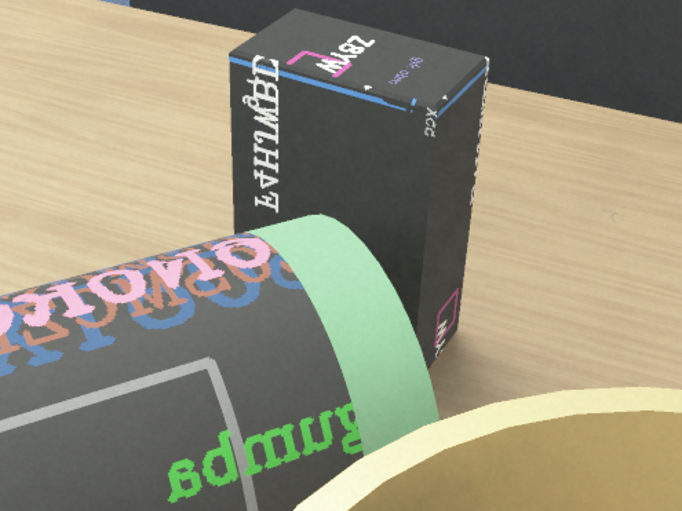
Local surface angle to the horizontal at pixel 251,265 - 3 deg
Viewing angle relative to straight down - 54 deg
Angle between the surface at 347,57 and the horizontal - 0 deg
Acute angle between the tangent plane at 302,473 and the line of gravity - 23 deg
